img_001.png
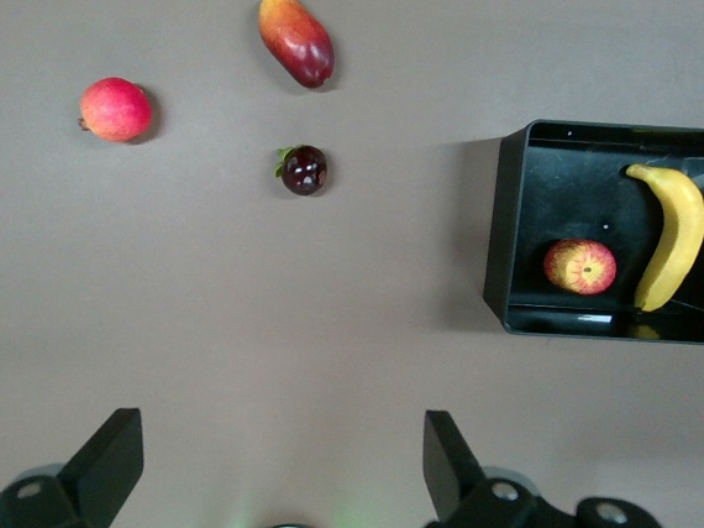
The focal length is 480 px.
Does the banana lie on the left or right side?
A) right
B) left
A)
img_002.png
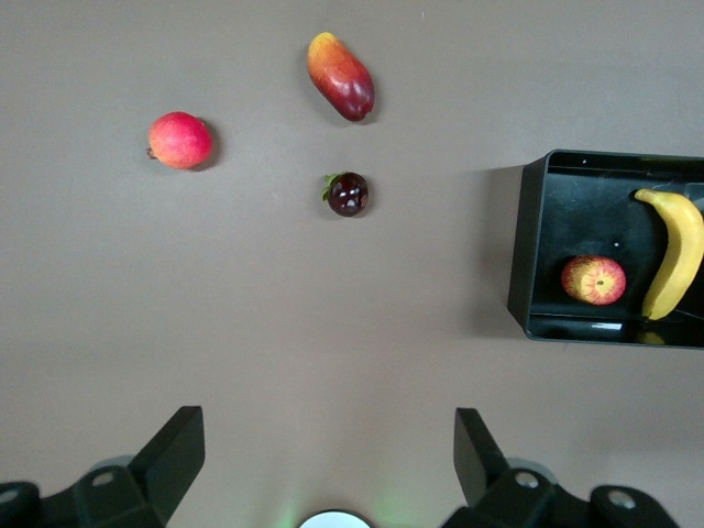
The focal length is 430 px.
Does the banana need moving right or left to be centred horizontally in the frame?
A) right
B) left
B)
